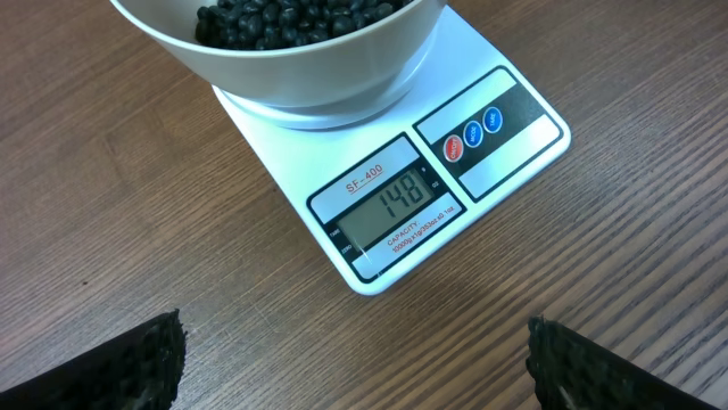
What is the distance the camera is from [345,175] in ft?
0.658

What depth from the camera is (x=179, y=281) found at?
0.212m

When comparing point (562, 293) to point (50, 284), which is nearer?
point (562, 293)

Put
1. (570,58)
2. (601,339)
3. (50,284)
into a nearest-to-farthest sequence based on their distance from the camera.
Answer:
(601,339) < (50,284) < (570,58)

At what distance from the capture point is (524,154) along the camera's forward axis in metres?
0.203

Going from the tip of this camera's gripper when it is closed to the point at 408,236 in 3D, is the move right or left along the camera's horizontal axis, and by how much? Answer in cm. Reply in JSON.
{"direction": "right", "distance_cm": 2.3}

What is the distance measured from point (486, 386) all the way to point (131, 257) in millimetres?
212

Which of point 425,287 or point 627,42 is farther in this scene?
point 627,42

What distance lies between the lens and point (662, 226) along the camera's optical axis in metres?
0.204

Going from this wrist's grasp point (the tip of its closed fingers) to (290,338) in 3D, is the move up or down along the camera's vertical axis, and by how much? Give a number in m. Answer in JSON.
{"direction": "down", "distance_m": 0.038}

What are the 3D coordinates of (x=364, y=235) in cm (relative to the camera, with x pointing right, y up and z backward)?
(-0.1, -1.5, -19.3)

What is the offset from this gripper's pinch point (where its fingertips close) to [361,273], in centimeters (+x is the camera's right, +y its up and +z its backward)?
(-0.2, -0.1, -9.3)

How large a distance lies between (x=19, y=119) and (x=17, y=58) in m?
0.055

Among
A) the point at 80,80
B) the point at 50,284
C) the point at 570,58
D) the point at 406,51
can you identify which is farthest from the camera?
the point at 80,80

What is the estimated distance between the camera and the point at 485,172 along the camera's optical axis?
0.201 m

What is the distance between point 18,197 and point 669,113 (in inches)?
16.32

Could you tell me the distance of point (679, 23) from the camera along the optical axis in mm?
244

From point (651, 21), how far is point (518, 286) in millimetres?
206

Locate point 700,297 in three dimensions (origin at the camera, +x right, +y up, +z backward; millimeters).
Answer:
(175, -48, -191)

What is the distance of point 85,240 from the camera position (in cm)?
22.4

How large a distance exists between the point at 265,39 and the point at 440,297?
165 mm

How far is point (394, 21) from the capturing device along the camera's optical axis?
13.2cm

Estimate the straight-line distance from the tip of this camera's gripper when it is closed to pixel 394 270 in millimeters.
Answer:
95

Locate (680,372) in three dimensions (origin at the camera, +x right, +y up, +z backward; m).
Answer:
(0.156, -0.083, -0.182)

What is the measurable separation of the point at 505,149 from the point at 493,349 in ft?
0.350

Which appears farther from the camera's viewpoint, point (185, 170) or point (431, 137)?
point (185, 170)

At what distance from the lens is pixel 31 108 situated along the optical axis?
0.258m
